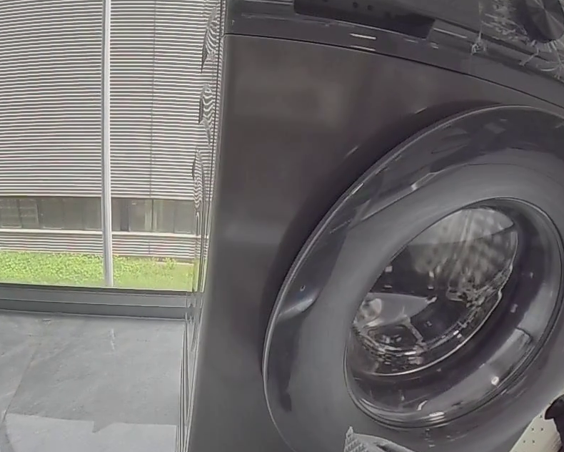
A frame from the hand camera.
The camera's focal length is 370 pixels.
Going straight from the surface at (415,89) to the surface at (3,141) covers 106 centimeters.
Taking depth into account, the surface at (53,127) and the surface at (181,208) are 44 centimeters apart.
The distance from the camera to the surface at (293,302) is 32 centimeters.
In camera coordinates, the surface at (230,244) has a depth of 33 centimeters.
The surface at (415,89) is at a depth of 32 centimeters.
Of the two, the surface at (181,208) and the surface at (392,131), the farther is the surface at (181,208).
The estimated distance from the surface at (230,244) to the surface at (392,131) is 17 centimeters.
The estimated depth of the surface at (3,141) from the camera is 86 centimeters.
